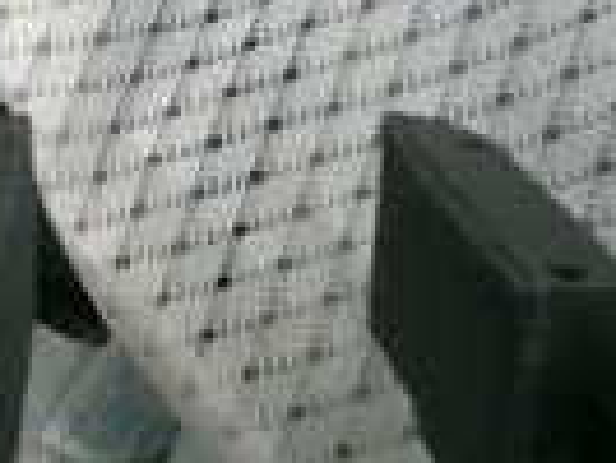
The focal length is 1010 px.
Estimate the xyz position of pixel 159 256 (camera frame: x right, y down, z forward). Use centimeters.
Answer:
(-2.3, 0.4, 15.6)

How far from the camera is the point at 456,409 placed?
3.46 inches

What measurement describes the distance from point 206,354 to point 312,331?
1.7 centimetres

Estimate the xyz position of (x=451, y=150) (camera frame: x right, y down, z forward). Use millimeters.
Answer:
(13, -8, 97)

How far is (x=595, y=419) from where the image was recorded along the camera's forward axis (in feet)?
0.257

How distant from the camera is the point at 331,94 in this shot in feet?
0.536

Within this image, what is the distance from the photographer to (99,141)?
156 mm

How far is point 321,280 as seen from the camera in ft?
0.525

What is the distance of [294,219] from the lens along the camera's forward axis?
0.524ft

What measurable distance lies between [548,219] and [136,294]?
0.085m

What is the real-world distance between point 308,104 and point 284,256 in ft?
0.081

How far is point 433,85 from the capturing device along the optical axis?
0.168 meters

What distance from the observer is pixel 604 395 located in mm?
78

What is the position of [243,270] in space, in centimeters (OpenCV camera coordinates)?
(-1.0, 0.6, 15.8)

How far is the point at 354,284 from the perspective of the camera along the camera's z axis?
0.528 feet

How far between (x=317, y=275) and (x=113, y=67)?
0.150 feet
